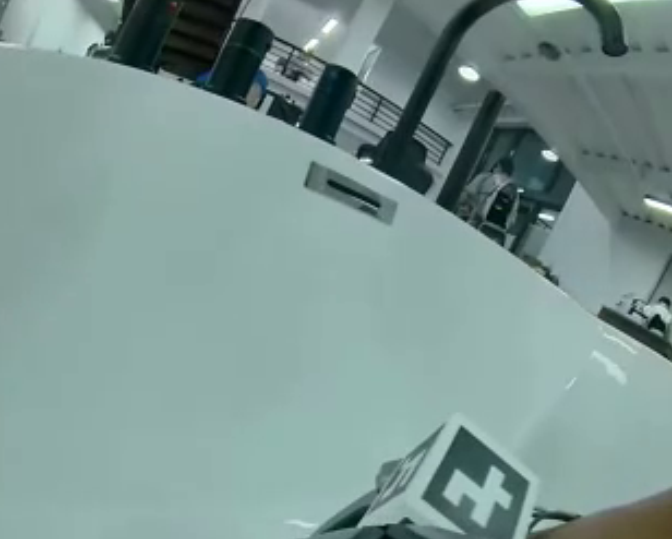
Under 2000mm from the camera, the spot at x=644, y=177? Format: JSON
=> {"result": false}
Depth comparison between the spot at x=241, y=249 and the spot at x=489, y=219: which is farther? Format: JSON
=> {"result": "spot at x=489, y=219"}
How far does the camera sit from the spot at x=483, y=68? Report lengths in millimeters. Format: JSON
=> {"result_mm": 3518}
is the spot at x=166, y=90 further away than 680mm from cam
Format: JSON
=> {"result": false}
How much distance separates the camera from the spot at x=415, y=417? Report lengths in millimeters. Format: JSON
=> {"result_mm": 498}
